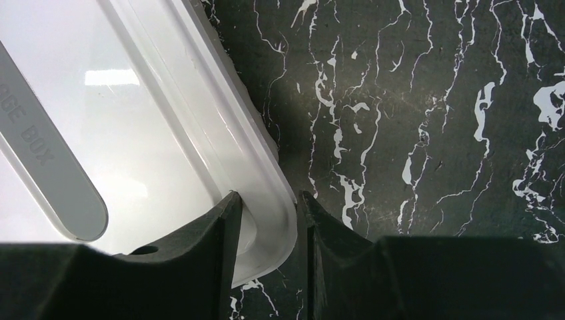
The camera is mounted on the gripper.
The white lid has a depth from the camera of 5.4 inches.
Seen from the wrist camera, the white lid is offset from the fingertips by 2.4 inches to the left.
